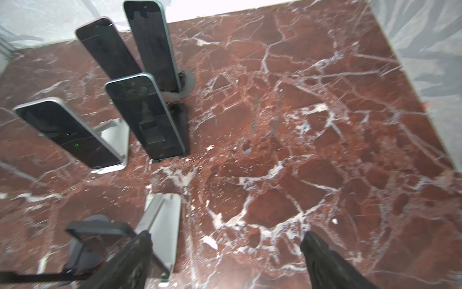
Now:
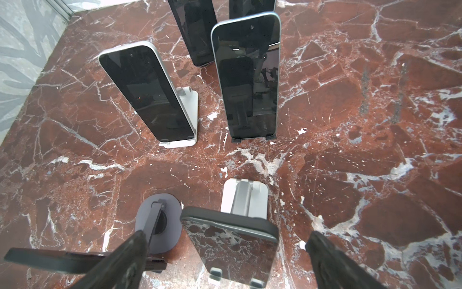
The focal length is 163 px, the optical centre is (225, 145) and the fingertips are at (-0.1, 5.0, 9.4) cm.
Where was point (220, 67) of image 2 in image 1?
[120, 110]
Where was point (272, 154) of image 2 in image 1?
[187, 169]
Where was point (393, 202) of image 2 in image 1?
[268, 195]
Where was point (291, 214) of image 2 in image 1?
[199, 216]
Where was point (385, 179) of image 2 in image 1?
[264, 179]
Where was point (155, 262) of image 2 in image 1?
[86, 275]
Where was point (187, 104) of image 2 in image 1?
[117, 133]
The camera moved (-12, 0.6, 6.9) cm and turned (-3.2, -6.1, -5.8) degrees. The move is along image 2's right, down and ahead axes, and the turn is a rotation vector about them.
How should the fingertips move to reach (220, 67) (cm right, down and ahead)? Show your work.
In image 1: (120, 110)
Lens distortion: small
With the camera's turn undone = (120, 110) rotated by (3.2, 6.1, 5.8) degrees = (146, 94)
Parallax in x = 146 - 220 = -74 px
Pixels from centre = 146 - 225 = -79 px
Depth = (focal length · move right - pixels from centre · move ahead) / parallax = (163 · (-12) - (-79) · 6.9) / (-74) = (-1956 - (-545.1)) / (-74) = -1410.9 / (-74) = 19.1 cm
Right of the camera ≈ -0.6 cm
Down from the camera ≈ -8.6 cm
From the fingertips = (right, down, depth) - fingertips = (-0.6, -8.6, 19.1) - (-0.1, 5.0, 9.4) = (-0.5, -13.6, 9.7) cm
Between the fingers? no
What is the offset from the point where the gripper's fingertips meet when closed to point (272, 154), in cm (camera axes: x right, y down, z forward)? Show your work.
In image 1: (187, 169)
Lens distortion: small
With the camera's turn undone = (187, 169) rotated by (3.2, 6.1, 5.8) degrees = (203, 156)
Parallax in x = 203 - 272 = -69 px
Pixels from centre = 203 - 225 = -22 px
Depth = (focal length · move right - pixels from centre · move ahead) / parallax = (163 · (-12) - (-22) · 6.9) / (-69) = (-1956 - (-151.8)) / (-69) = -1804.2 / (-69) = 26.1 cm
Right of the camera ≈ 7.7 cm
Down from the camera ≈ 1.3 cm
From the fingertips = (right, down, depth) - fingertips = (7.7, 1.3, 26.1) - (-0.1, 5.0, 9.4) = (7.8, -3.7, 16.7) cm
Between the fingers? no
